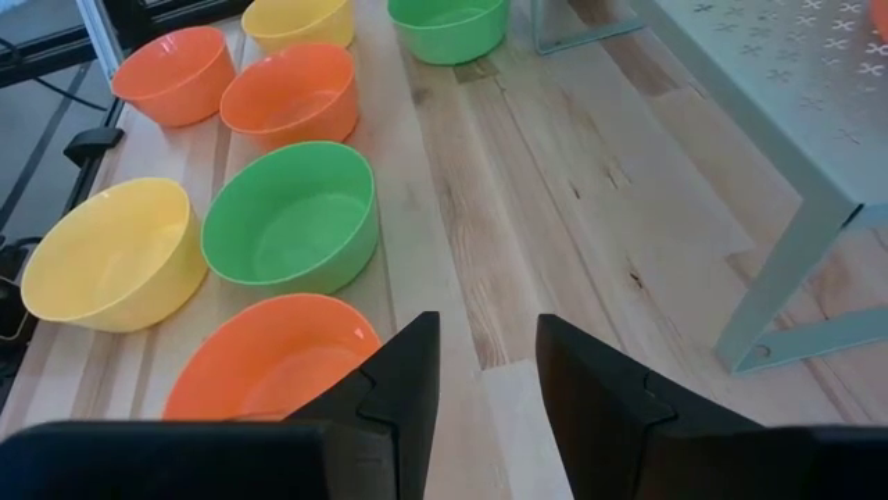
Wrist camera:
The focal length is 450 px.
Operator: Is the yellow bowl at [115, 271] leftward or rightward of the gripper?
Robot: left
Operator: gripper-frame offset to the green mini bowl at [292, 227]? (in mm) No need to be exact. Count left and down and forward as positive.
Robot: (125, 43, 230)
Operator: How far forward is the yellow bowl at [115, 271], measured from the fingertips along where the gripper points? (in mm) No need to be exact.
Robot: 227
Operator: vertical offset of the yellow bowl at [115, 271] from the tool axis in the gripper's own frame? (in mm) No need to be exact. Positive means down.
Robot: 78
